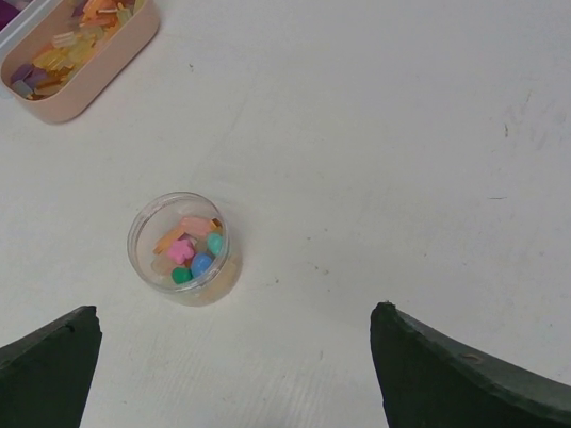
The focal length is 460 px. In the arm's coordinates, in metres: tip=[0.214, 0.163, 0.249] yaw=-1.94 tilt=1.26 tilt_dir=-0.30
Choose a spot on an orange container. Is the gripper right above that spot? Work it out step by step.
Orange container: at (55, 109)
Where the gripper would land: (293, 387)
Error right in the image ≈ -0.235 m
Error up in the image ≈ 0.286 m
Image right, in the arm's axes = (cos(yaw), sin(yaw)) = (cos(-1.94), sin(-1.94)) = (-0.361, -0.933)
Image up, in the arm's axes = (-sin(yaw), cos(yaw)) = (0.933, -0.361)
Move = error right * image right + error up * image up = -0.235 * (-0.361, -0.933) + 0.286 * (0.933, -0.361) = (0.352, 0.116) m
Target = tip + move = (0.214, 0.163) + (0.352, 0.116) = (0.566, 0.279) m
Length of the move = sqrt(0.352^2 + 0.116^2) = 0.371 m
Lined up (within 0.02 m)? 0.371 >= 0.02, so no
